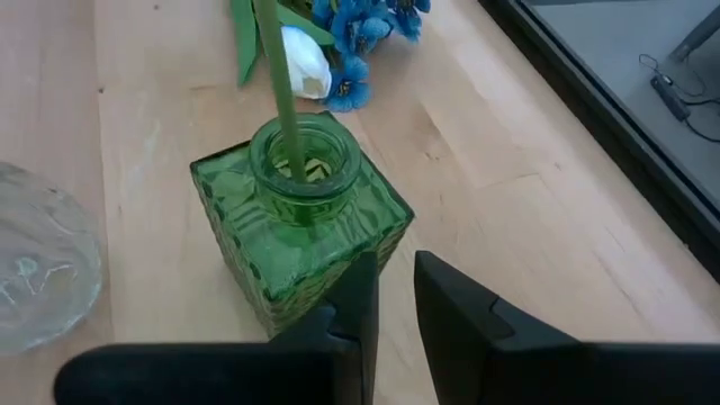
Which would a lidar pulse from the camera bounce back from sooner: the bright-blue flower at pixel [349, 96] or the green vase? the green vase
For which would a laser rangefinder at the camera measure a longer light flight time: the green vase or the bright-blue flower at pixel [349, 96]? the bright-blue flower
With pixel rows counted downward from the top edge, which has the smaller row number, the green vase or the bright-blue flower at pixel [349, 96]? the bright-blue flower
